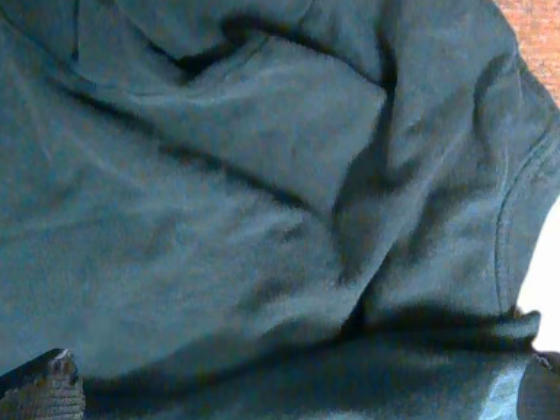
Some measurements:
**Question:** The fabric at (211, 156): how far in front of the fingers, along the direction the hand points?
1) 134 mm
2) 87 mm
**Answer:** 1) 134 mm

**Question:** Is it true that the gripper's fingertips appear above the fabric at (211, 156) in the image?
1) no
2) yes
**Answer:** 1) no

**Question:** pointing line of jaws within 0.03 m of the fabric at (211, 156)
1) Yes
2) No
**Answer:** 2) No

